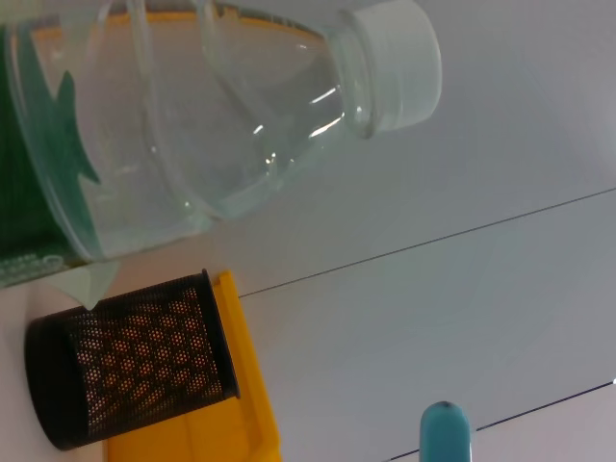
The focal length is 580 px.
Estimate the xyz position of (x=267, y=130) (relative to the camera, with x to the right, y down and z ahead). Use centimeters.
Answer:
(-0.8, -2.4, 13.7)

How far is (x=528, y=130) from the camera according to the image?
1.760 feet

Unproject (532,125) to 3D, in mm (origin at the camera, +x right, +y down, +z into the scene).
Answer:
(209, -98, 535)

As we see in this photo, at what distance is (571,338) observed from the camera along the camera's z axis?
779 millimetres

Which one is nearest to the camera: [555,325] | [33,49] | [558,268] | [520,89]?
[33,49]

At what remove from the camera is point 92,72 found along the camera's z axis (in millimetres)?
120

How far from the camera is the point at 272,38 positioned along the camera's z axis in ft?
0.440

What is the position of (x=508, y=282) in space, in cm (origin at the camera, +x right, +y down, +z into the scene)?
(23.4, 5.5, 66.7)

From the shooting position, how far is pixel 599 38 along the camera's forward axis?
495mm

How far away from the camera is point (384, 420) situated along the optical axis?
77.8 cm

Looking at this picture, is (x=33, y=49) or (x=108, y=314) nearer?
(x=33, y=49)

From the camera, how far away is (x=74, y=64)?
11.9cm

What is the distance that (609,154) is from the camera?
58.6 centimetres

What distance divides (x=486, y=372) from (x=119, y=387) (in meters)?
0.574

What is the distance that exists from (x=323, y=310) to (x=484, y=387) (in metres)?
0.317

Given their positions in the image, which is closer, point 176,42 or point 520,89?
point 176,42

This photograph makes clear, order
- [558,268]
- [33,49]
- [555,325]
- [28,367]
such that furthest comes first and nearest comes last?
[555,325] > [558,268] > [28,367] > [33,49]

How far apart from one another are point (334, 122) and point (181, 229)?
4.7 centimetres

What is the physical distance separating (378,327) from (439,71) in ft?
1.743

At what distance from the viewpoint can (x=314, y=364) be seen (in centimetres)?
66.3

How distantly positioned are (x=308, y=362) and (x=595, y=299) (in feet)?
1.224

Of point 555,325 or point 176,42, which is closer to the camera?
point 176,42

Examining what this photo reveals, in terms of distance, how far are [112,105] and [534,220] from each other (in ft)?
1.863
